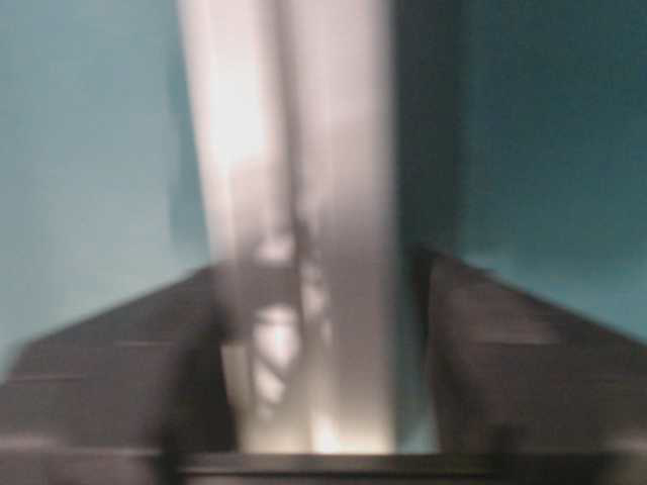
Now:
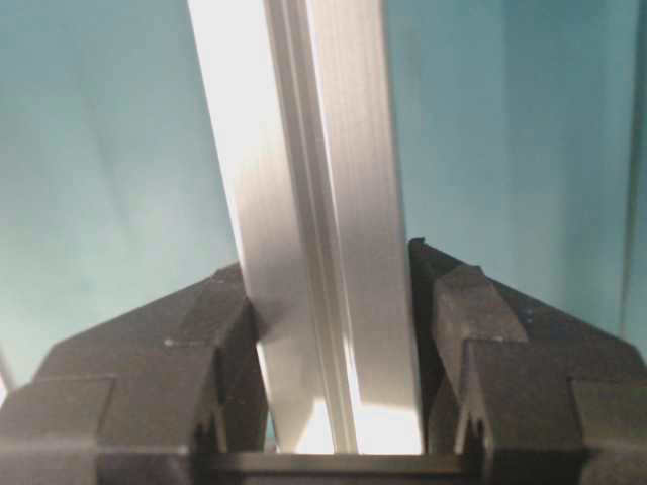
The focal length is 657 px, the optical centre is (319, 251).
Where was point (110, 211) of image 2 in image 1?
out of view
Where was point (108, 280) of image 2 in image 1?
out of view
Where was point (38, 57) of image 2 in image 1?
out of view
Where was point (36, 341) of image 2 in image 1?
out of view
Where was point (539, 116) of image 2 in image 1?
out of view
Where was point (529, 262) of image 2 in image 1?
out of view
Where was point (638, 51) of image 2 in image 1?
out of view
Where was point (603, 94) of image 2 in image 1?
out of view
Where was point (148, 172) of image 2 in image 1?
out of view
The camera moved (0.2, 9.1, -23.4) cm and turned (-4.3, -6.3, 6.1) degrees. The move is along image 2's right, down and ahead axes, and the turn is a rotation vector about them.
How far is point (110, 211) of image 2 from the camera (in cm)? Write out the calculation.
In image 1: out of view, so can't triangulate
Estimated depth ≈ 44.7 cm
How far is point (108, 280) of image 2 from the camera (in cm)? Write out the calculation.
In image 1: out of view, so can't triangulate
Estimated depth ≈ 47.2 cm
